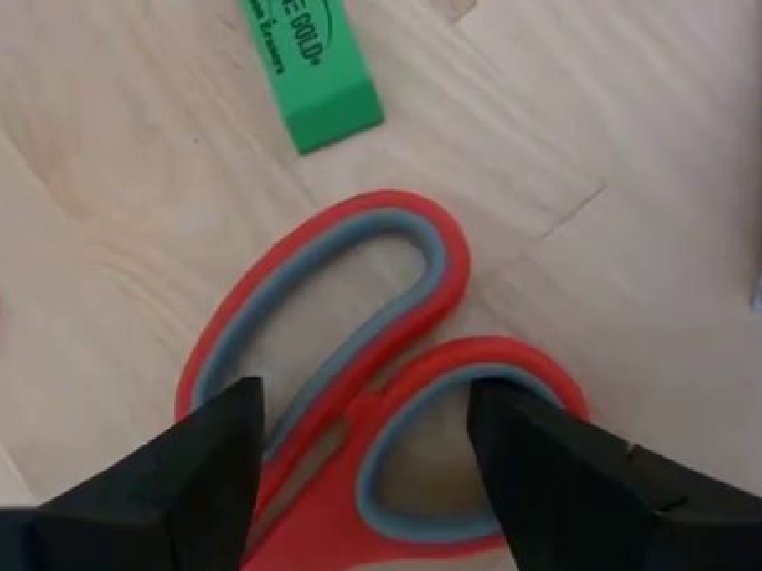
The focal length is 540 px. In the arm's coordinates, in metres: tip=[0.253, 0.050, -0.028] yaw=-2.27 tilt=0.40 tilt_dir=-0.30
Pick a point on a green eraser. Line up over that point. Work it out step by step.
Green eraser: pixel (300, 27)
Spot straight below the gripper: (368, 395)
Gap right in the picture ≈ -0.012 m
Gap up in the picture ≈ 0.069 m
Picture right, in the arm's axes = (cos(yaw), sin(yaw)) = (cos(-2.27), sin(-2.27)) = (-0.644, -0.765)
Picture up, in the arm's axes = (-sin(yaw), cos(yaw)) = (0.765, -0.644)
Move = gap right × picture right + gap up × picture up = -0.012 × (-0.644, -0.765) + 0.069 × (0.765, -0.644) = (0.061, -0.035) m
Target = tip + move = (0.253, 0.050) + (0.061, -0.035) = (0.314, 0.015) m
Distance to move = √(0.061² + (-0.035)²) = 0.070 m
Lined up already (within 0.02 m)? 0.070 ≥ 0.02, so no
